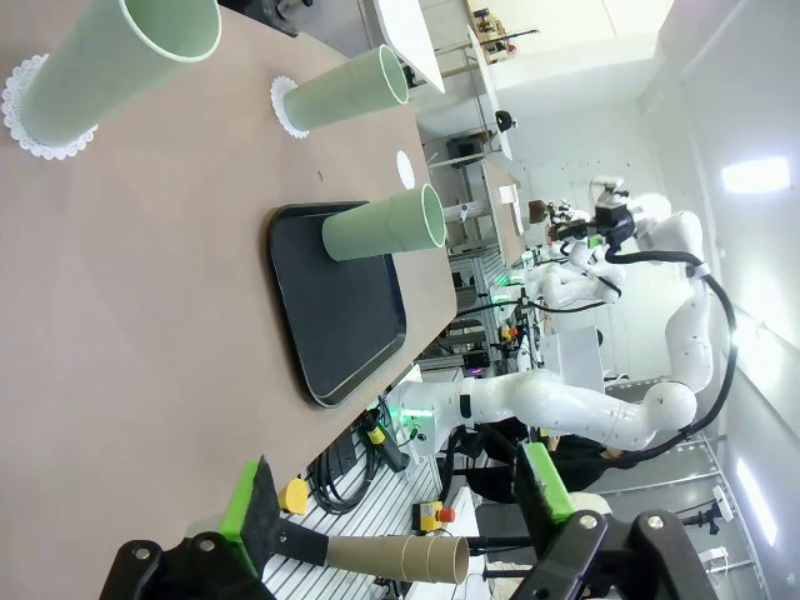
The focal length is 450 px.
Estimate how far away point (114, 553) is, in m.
0.26
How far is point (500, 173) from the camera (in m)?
2.63
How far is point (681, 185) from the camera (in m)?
4.02
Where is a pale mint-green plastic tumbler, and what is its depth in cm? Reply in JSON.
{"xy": [404, 221], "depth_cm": 56.2}
